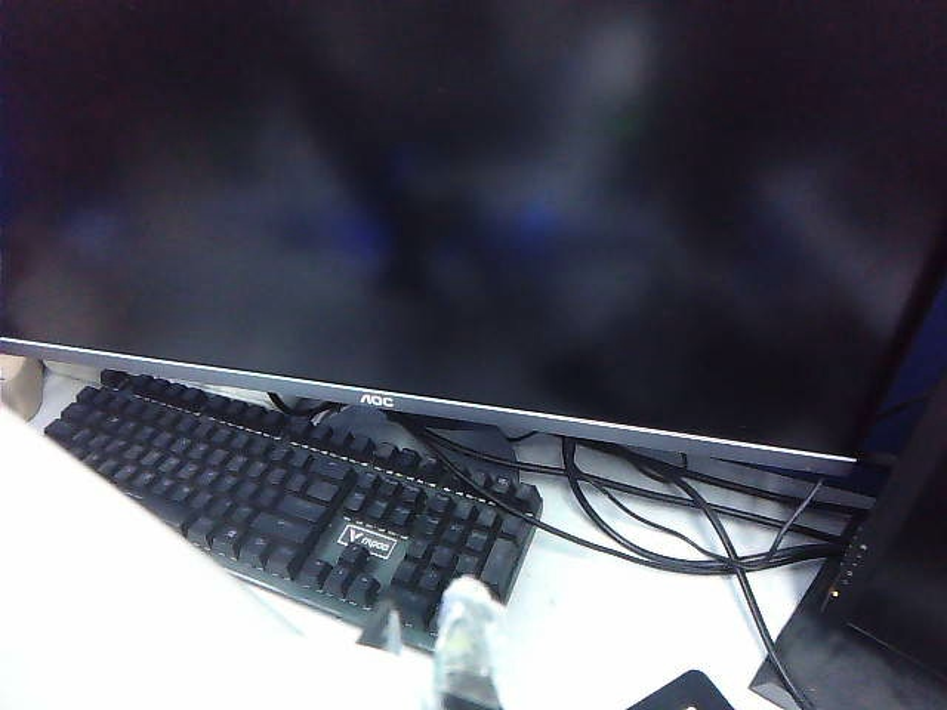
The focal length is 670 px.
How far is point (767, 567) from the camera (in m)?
0.519
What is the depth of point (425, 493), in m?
0.518
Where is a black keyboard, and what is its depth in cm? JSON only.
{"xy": [344, 521], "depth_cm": 51.1}
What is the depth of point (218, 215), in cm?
40.7
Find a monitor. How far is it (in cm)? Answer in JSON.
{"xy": [626, 222], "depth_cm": 36.1}
